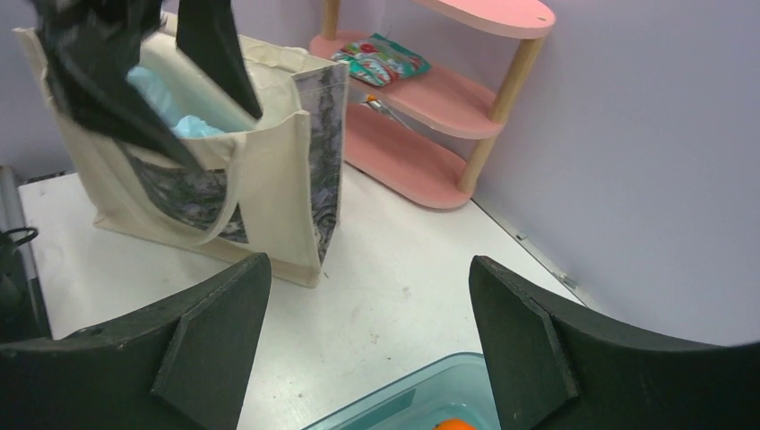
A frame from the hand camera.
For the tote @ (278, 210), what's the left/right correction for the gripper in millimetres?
120 mm to the left
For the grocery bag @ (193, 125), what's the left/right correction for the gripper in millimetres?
234 mm to the left
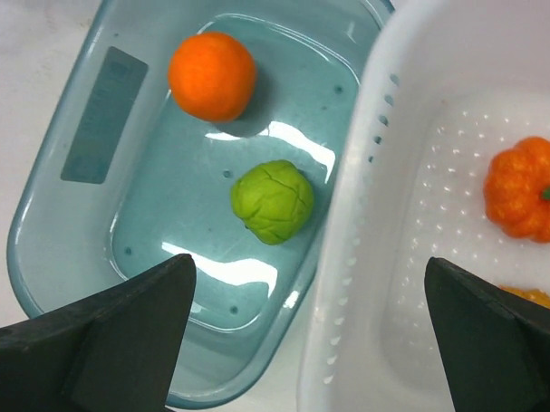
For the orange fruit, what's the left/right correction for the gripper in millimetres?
79 mm to the left
